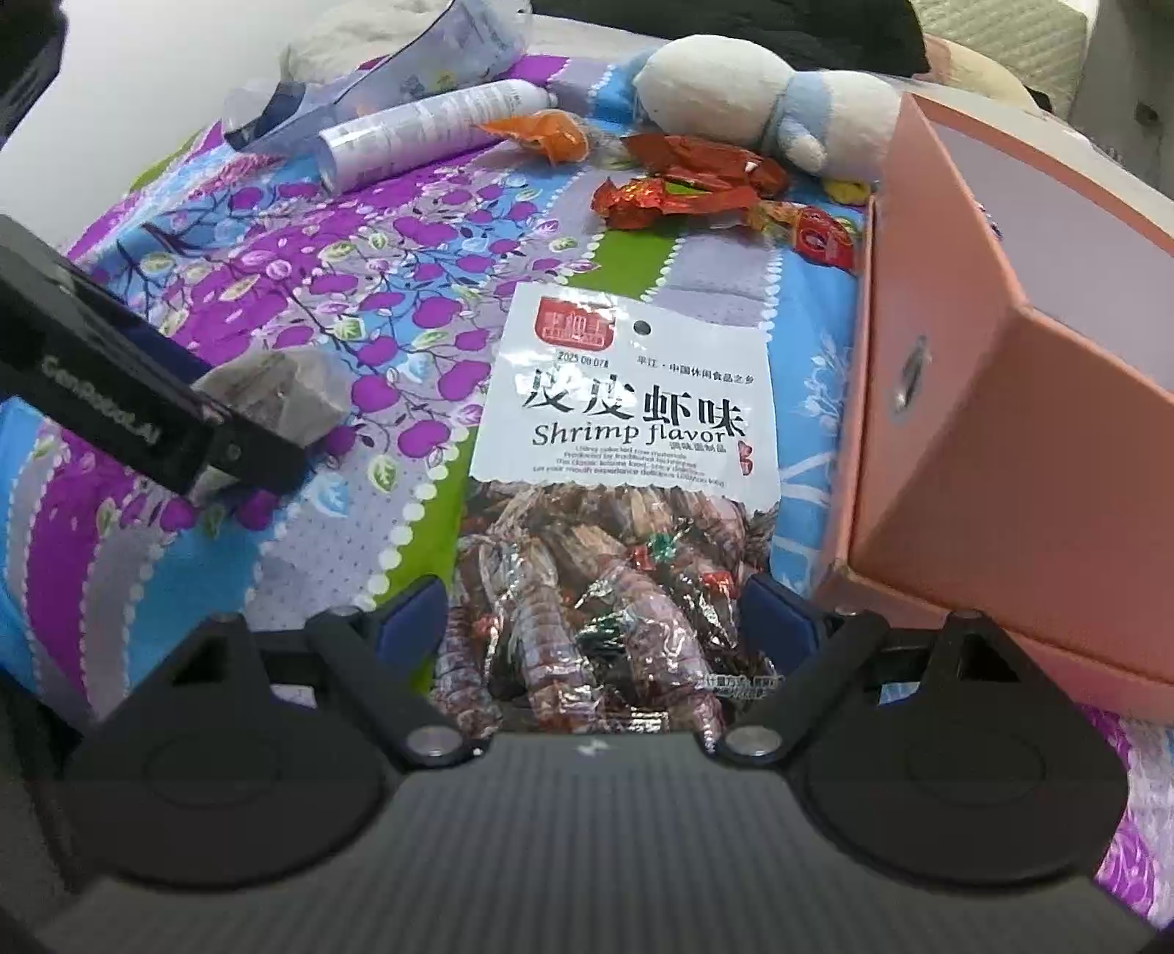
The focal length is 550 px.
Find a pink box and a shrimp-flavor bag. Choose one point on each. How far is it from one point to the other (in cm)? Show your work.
Pink box: at (1004, 478), depth ≈ 9.3 cm
Shrimp-flavor bag: at (621, 508), depth ≈ 17.8 cm
Gap across the image ≈ 8.1 cm
Depth gap = 17.8 - 9.3 = 8.5 cm
Straight-line distance = √(gap across the image² + depth gap²) = √(8.1² + 8.5²) = 11.7 cm
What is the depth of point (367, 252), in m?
0.28
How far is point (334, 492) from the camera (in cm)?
17.6
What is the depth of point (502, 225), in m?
0.32
